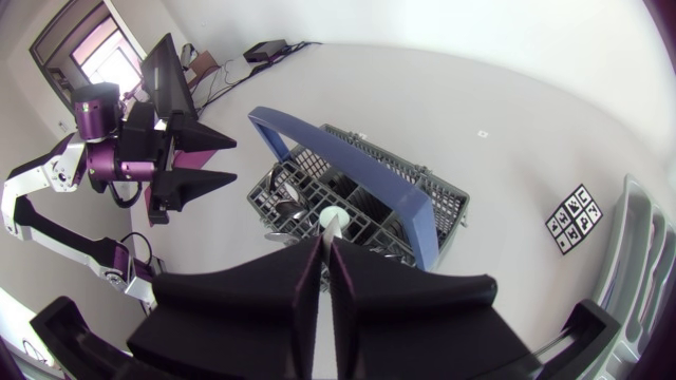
* **pixel (x=204, y=178) distance from lens:** 239mm
* **pixel (x=405, y=170) depth estimate:** 245mm
* **distance from camera to pixel (x=389, y=77):** 559mm
* **depth at pixel (x=221, y=24):** 1264mm
* **proximity winner pixel (x=505, y=72) vs pixel (x=204, y=21):** pixel (x=505, y=72)
